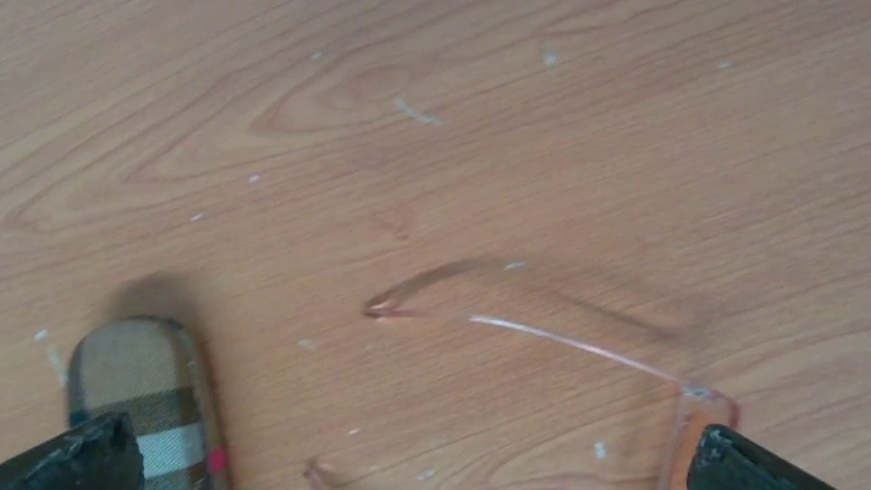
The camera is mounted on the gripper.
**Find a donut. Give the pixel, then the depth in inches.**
I don't see a donut.

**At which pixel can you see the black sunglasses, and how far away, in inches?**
I don't see the black sunglasses anywhere in the frame.

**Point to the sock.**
No sock in view, so I can't say.

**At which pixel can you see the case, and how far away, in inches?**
(163, 467), 9.2 inches

